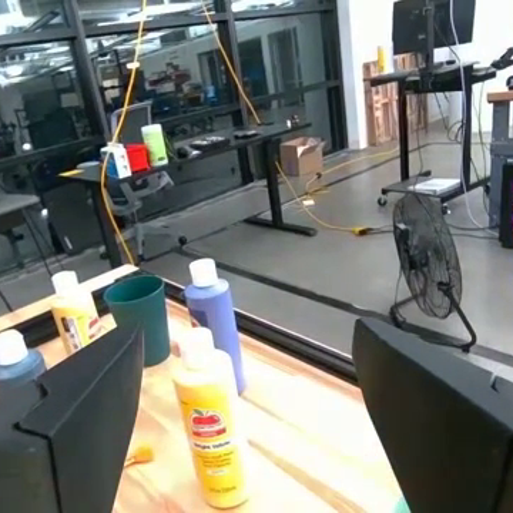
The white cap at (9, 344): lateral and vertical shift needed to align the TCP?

Left 0.198 m; down 0.167 m.

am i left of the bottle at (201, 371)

No.

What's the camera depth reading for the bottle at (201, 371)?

Approximately 0.362 m.

